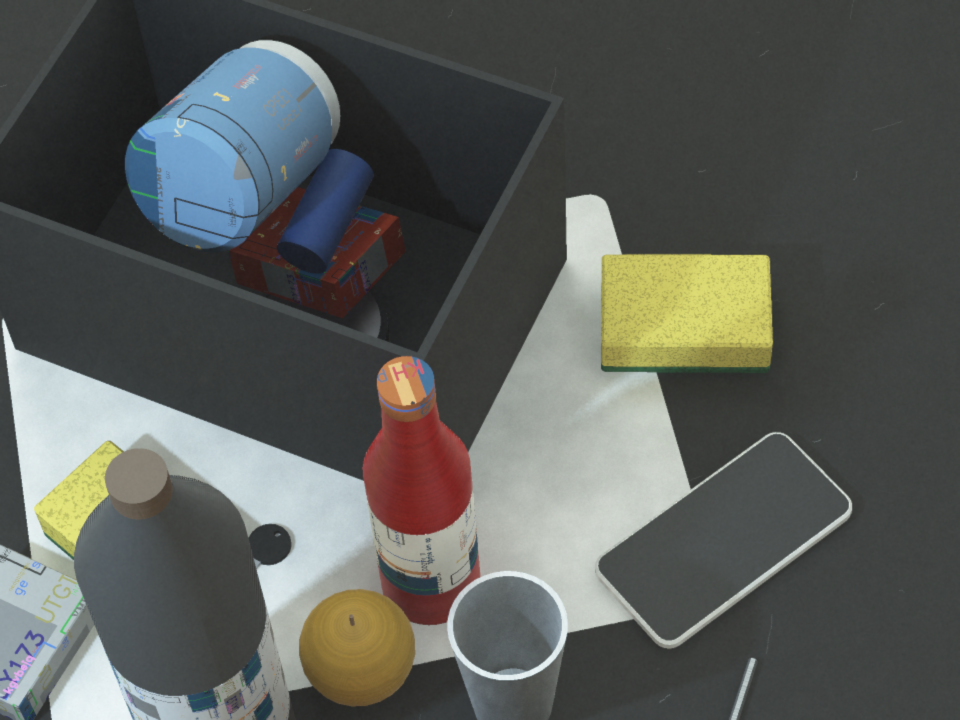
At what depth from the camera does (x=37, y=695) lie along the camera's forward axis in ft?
4.674

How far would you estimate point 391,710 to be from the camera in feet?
4.685

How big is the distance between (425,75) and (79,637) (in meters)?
0.395

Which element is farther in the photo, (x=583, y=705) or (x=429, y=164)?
(x=429, y=164)

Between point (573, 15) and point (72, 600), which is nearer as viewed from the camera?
point (72, 600)

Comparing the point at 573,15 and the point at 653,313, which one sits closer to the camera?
the point at 653,313

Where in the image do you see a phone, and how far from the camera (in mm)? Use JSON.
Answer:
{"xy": [722, 539], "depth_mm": 1469}

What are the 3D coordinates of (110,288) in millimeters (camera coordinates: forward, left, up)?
(1441, 218, 42)

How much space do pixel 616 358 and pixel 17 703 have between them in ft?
1.383

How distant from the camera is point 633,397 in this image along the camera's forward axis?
153.3 centimetres

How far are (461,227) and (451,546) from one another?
29.3cm

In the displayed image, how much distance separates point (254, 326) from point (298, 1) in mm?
390

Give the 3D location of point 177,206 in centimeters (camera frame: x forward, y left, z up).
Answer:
(143.8, 17.8, 9.0)

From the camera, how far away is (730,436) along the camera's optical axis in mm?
1516

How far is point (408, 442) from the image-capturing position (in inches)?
51.16

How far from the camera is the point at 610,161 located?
1.630 m

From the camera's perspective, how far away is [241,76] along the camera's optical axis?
1450 millimetres

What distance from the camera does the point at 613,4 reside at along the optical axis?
170.2 centimetres

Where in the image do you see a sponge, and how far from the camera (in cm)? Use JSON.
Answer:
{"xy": [686, 313], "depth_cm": 152.5}
